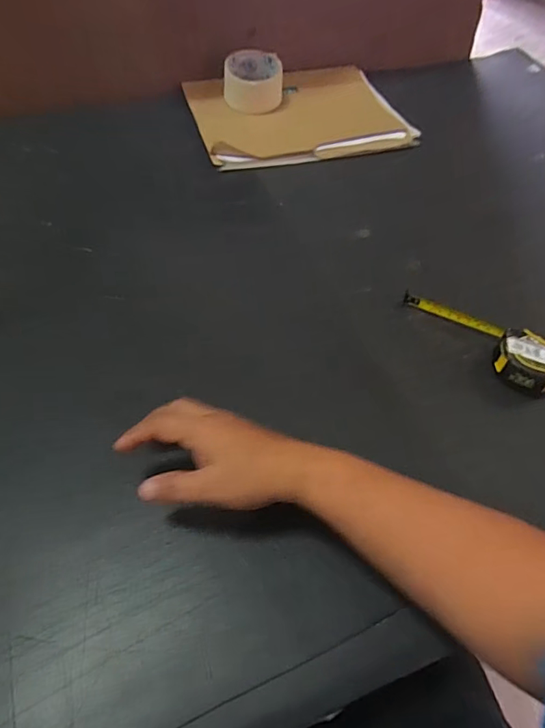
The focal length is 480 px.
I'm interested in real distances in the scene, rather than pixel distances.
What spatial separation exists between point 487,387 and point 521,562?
0.226 meters

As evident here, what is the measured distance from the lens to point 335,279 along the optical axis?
0.538 m

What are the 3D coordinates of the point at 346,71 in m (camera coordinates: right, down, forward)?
(0.124, -0.487, 0.801)

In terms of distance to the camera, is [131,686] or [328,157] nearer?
[131,686]

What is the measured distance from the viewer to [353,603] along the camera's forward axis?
1.099 feet

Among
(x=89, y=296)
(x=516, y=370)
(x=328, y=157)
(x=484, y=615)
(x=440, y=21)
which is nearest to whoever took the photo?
(x=484, y=615)

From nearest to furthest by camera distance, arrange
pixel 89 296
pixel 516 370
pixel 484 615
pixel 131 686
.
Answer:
pixel 484 615 < pixel 131 686 < pixel 516 370 < pixel 89 296

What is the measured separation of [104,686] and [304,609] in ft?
0.450

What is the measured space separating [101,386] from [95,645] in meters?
0.213

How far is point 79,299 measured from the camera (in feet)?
1.641

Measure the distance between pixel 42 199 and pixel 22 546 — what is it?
1.426 feet

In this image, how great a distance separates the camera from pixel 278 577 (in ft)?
1.134

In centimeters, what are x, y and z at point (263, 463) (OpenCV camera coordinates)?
(-0.6, 6.6, 31.8)

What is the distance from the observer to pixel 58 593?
33.8 cm

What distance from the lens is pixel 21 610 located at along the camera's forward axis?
12.97 inches

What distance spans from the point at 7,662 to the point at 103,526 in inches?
3.94

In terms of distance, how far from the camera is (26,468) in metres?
0.398

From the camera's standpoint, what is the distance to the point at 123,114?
665 mm

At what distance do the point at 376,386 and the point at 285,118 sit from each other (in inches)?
18.82

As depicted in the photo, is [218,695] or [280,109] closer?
[218,695]

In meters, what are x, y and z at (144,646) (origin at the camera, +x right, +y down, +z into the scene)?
(-0.086, 0.189, 0.321)

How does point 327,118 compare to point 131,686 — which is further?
point 327,118

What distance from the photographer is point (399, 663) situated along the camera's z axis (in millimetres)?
317
